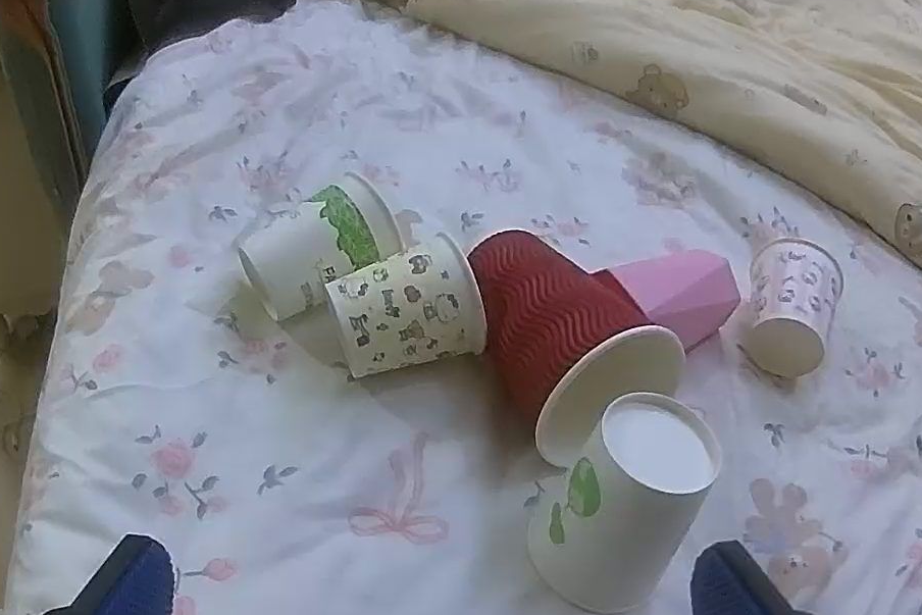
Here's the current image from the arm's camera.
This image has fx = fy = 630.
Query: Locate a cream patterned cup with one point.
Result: x=407, y=314
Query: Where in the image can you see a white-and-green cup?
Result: x=315, y=248
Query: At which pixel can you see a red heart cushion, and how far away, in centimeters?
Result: I can't spot any red heart cushion.
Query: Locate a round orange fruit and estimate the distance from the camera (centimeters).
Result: I don't see the round orange fruit anywhere in the frame.
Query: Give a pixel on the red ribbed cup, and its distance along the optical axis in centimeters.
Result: x=569, y=334, 28.0cm
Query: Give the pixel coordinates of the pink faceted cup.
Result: x=682, y=298
